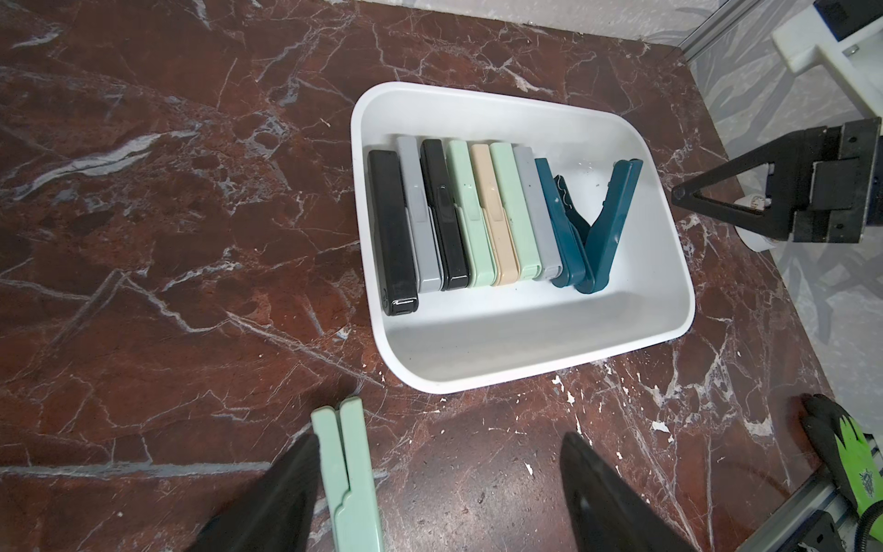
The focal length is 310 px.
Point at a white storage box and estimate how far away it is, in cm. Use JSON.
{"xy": [479, 336], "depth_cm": 31.4}
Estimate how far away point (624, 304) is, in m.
0.39
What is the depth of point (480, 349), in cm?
30.9
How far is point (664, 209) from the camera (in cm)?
35.8
